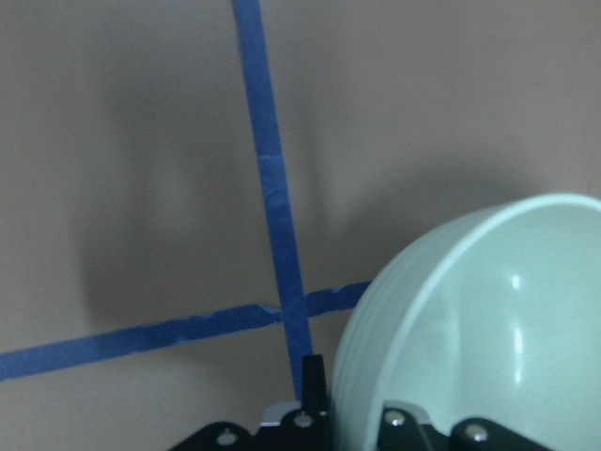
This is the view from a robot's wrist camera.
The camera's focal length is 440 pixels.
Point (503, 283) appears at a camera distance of 16.6 cm.
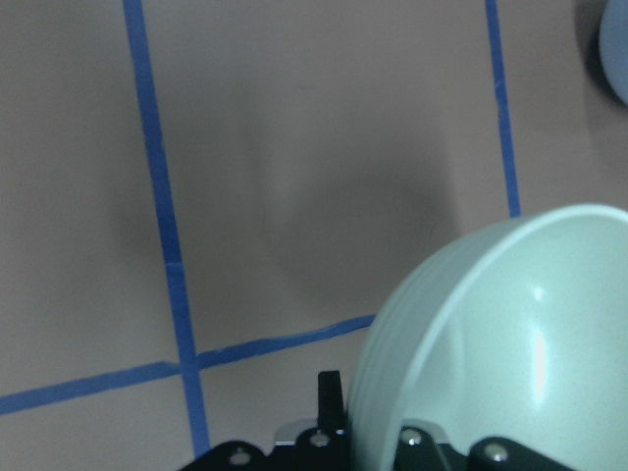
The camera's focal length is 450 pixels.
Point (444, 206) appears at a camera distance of 31.8 cm.
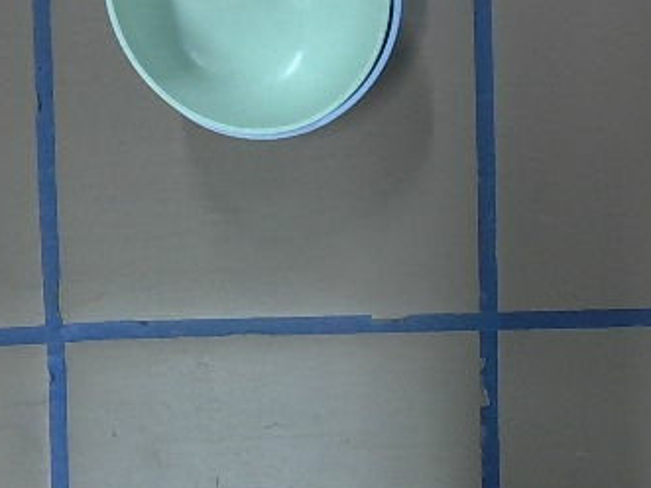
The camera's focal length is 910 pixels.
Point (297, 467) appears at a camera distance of 50.4 cm.
